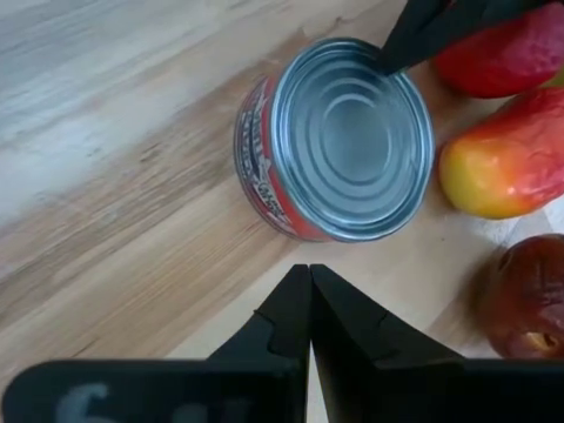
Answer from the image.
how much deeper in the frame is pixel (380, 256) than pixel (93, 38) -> Pixel (380, 256) is 0.059 m farther back.
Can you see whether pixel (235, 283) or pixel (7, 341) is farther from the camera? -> My answer is pixel (235, 283).
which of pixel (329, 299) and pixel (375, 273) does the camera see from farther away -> Pixel (375, 273) lies farther out.
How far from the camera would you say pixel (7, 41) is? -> Looks like 0.128 m.
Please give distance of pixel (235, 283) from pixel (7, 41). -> Straight line: 0.120 m.
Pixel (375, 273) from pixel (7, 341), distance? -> Estimated: 0.158 m.
